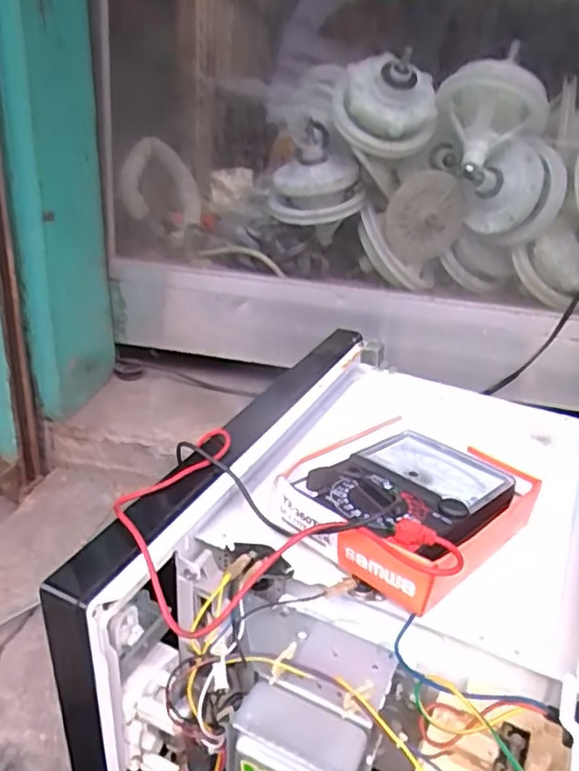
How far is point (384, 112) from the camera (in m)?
0.743
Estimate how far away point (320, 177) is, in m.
0.838
